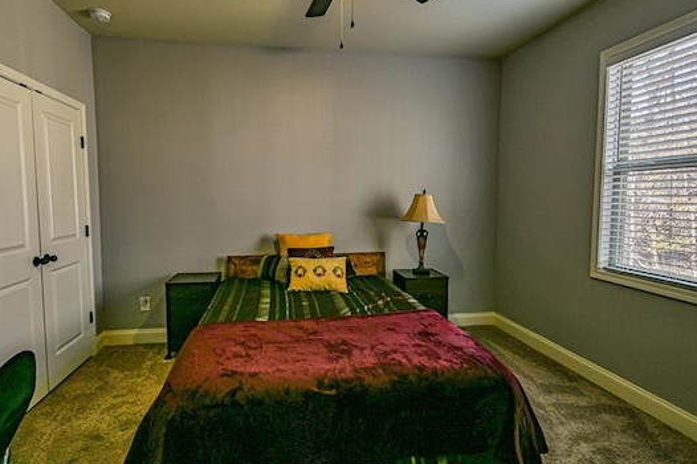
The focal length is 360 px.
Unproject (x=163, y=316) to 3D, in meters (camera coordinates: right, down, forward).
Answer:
(-1.77, 0.80, 3.35)

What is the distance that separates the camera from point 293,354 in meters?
1.74

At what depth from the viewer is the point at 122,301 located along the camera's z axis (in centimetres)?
327

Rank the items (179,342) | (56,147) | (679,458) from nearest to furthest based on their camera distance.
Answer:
(679,458) → (56,147) → (179,342)

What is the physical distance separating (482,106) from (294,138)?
1978 millimetres

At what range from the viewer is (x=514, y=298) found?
3.73 m

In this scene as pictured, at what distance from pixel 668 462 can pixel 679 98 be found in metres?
2.01

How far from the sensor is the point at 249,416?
143cm

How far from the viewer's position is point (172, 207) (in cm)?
330

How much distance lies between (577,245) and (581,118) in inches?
38.8

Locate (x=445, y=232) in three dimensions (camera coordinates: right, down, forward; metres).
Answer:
(1.00, 0.00, 3.89)

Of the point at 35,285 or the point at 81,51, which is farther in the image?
the point at 81,51

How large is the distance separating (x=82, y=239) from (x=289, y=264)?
173cm

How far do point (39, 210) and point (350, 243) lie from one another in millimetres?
2535

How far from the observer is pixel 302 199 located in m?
3.56

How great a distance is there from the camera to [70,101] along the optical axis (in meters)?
2.69

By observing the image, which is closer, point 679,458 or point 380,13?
point 679,458

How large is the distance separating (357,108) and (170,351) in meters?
2.83

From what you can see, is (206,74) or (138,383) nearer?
(138,383)

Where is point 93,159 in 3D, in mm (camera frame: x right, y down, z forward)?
(-2268, -640, 3046)

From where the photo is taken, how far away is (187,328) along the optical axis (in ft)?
9.87

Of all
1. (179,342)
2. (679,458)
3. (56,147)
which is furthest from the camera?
(179,342)

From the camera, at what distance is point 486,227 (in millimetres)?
3985
